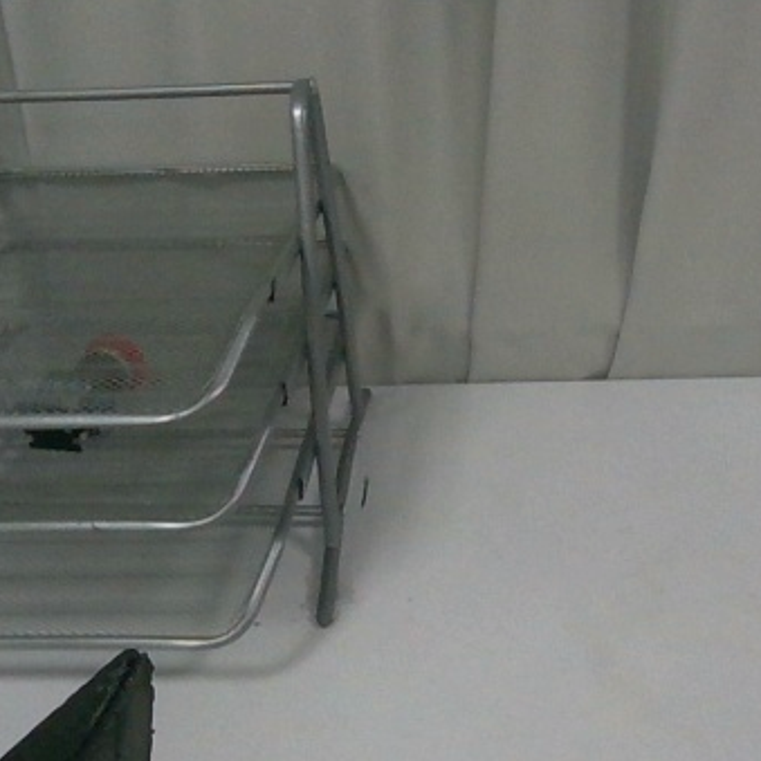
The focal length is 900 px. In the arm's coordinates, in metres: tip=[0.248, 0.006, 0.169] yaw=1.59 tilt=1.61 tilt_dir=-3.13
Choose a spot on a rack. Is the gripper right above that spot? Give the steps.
Rack: at (151, 420)
Where the gripper would land: below the picture
Gap right in the picture: about -0.117 m
Gap up in the picture: about 0.254 m
Picture right, in the arm's axes = (cos(yaw), sin(yaw)) = (cos(1.59), sin(1.59)) = (-0.019, 1.000)
Picture up, in the arm's axes = (-sin(yaw), cos(yaw)) = (-1.000, -0.019)
Move = gap right * picture right + gap up * picture up = -0.117 * (-0.019, 1.000) + 0.254 * (-1.000, -0.019) = (-0.252, -0.122) m
Goal = tip + move = (0.248, 0.006) + (-0.252, -0.122) = (-0.004, -0.116) m
Length of the move = sqrt((-0.252)^2 + (-0.122)^2) = 0.280 m
Lined up (within 0.02 m)? 0.280 >= 0.02, so no
